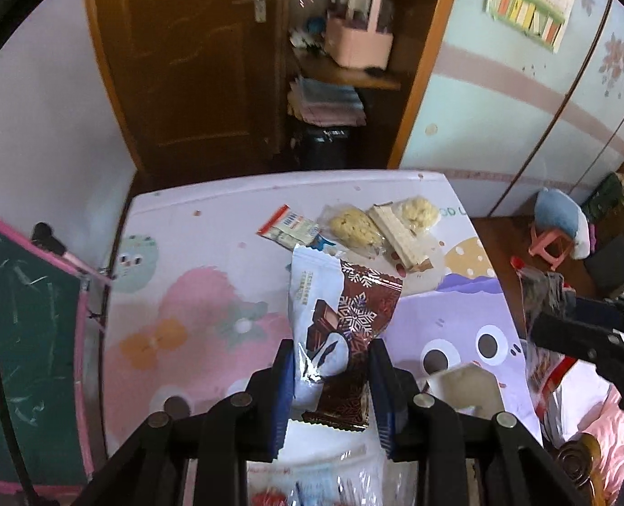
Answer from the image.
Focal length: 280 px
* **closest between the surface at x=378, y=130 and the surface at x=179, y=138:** the surface at x=378, y=130
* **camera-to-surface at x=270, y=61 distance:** 105.1 cm
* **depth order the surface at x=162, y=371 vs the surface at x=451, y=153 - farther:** the surface at x=451, y=153
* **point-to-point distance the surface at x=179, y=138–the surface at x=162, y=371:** 136.8 cm
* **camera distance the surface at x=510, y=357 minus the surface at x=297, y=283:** 21.1 cm
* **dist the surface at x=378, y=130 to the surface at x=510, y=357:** 89.3 cm
